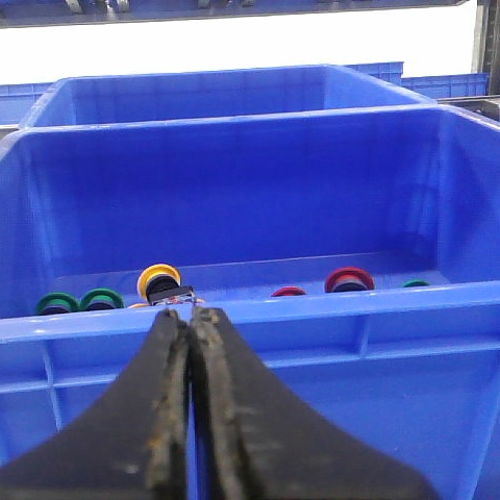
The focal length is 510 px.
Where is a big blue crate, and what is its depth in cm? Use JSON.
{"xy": [136, 98], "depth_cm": 81.0}
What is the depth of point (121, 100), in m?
0.810
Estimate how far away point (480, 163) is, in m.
0.445
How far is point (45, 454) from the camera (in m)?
0.060
